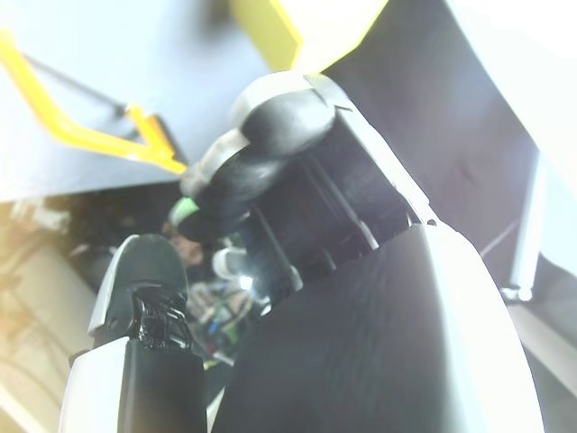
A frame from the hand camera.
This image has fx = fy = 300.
The distance from the surface at (187,129) to the surface at (325,19) is 0.336 metres.
The distance between the lens and the surface at (224,96) is 0.497 metres.
Straight-line distance, the surface at (105,65) to the surface at (188,60): 0.103 metres.
Measured in 3D, the distance from the surface at (4,131) to the surface at (178,62) is 0.177 metres.
The range from the camera to the surface at (178,62) is 0.332 metres.
The estimated depth of the surface at (188,60) from the camera is 0.341 metres.
